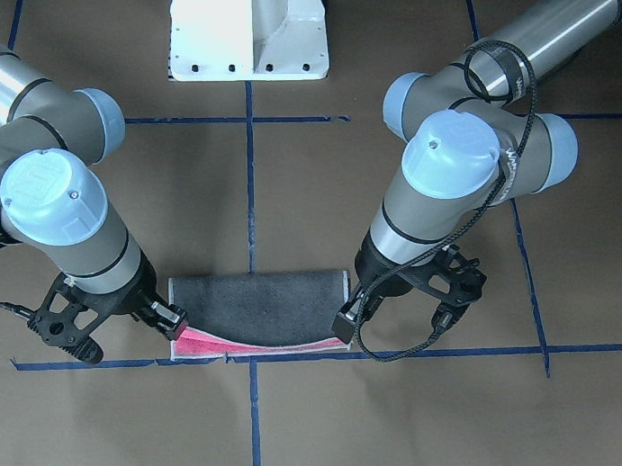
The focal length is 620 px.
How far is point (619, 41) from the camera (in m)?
1.104
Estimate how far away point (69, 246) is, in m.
0.541
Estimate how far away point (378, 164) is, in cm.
97.1
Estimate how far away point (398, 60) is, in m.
1.064
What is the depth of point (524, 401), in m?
0.824
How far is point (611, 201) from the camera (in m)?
0.964
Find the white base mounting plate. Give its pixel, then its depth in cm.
(232, 17), 100.7 cm
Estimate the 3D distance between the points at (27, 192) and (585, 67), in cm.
96.3
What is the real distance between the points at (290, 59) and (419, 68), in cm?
22.3
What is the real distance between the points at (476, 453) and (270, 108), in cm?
61.0
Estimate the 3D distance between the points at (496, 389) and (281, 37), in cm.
66.7
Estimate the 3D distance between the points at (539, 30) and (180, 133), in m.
0.535
